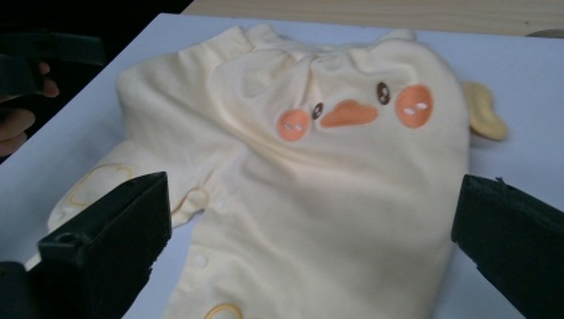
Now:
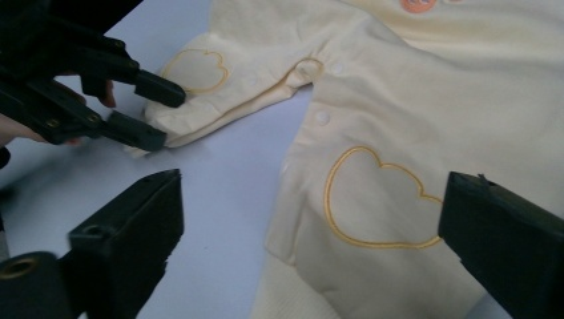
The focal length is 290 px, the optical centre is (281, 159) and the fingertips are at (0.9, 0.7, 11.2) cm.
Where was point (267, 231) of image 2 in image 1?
out of view
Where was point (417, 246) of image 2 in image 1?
out of view
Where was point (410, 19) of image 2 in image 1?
[286, 145]
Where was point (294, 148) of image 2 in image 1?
[175, 296]
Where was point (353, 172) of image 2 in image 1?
out of view
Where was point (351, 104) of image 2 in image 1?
[226, 247]
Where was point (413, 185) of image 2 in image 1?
out of view
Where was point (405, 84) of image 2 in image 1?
[271, 227]
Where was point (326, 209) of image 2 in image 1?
out of view
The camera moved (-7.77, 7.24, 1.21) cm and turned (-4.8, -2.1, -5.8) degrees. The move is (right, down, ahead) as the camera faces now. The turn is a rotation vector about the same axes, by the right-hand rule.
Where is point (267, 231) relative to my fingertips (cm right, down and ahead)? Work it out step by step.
In image 1: out of view, so can't triangulate
Estimated depth ≈ 17.5 cm
Right of the camera = (x − centre x) × depth ÷ focal length = (267 − 281) × 17.5 ÷ 290 = -0.8 cm
Down from the camera = (y − centre y) × depth ÷ focal length = (231 − 159) × 17.5 ÷ 290 = 4.3 cm
From the fingertips = (right, down, depth) − fingertips = (-0.8, 4.3, 17.5) − (0.9, 0.7, 11.2) = (-1.7, 3.6, 6.3) cm
Between the fingers? no
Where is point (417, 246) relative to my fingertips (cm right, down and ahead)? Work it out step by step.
In image 1: out of view, so can't triangulate
Estimated depth ≈ 12.8 cm
Right of the camera = (x − centre x) × depth ÷ focal length = (417 − 281) × 12.8 ÷ 290 = 6.0 cm
Down from the camera = (y − centre y) × depth ÷ focal length = (246 − 159) × 12.8 ÷ 290 = 3.8 cm
From the fingertips = (right, down, depth) − fingertips = (6.0, 3.8, 12.8) − (0.9, 0.7, 11.2) = (5.1, 3.1, 1.6) cm
Between the fingers? no
